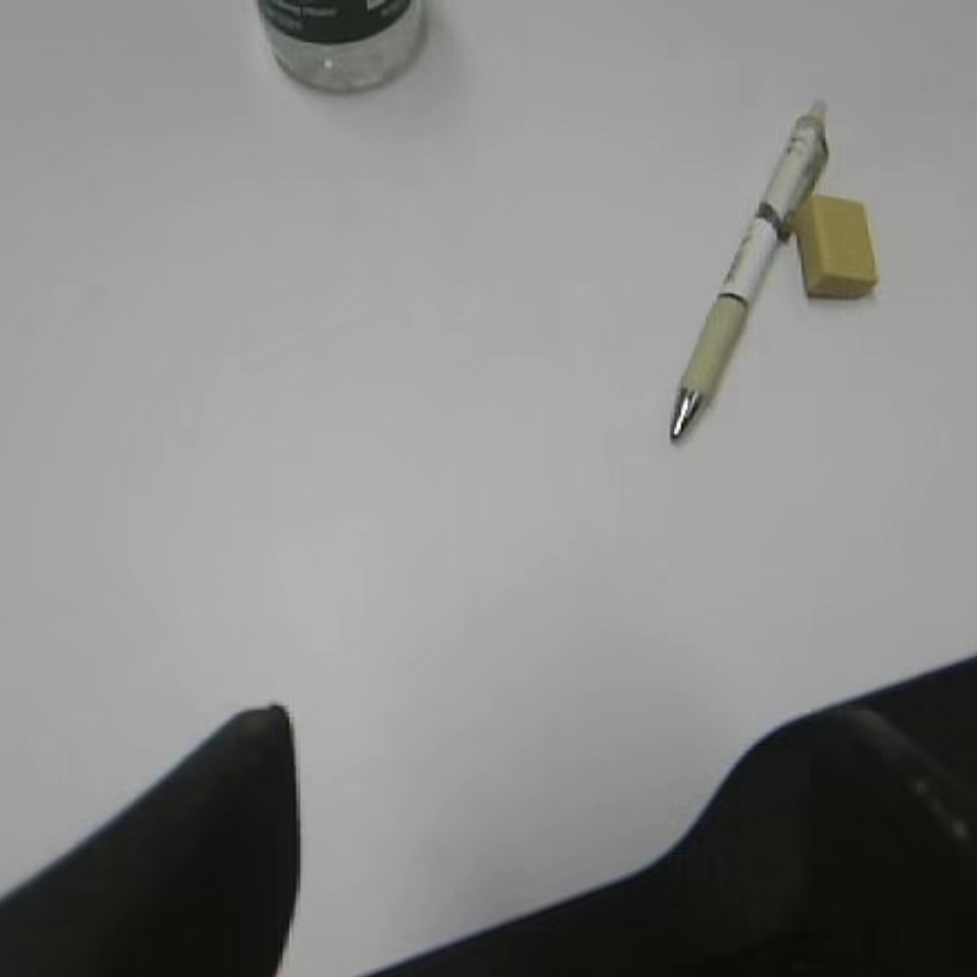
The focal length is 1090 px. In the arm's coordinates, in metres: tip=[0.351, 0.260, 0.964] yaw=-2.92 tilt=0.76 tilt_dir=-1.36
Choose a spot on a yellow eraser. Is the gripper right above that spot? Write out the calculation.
Yellow eraser: pixel (833, 234)
Where the gripper would land: (525, 899)
Error right in the image ≈ 0.100 m
Error up in the image ≈ 0.209 m
Image right, in the arm's axes = (cos(yaw), sin(yaw)) = (cos(-2.92), sin(-2.92)) = (-0.976, -0.220)
Image up, in the arm's axes = (-sin(yaw), cos(yaw)) = (0.220, -0.976)
Move = error right × image right + error up × image up = 0.100 × (-0.976, -0.220) + 0.209 × (0.220, -0.976) = (-0.052, -0.226) m
Goal = tip + move = (0.351, 0.260) + (-0.052, -0.226) = (0.299, 0.034) m
Length of the move = √((-0.052)² + (-0.226)²) = 0.232 m
Lined up (within 0.02 m)? 0.232 ≥ 0.02, so no
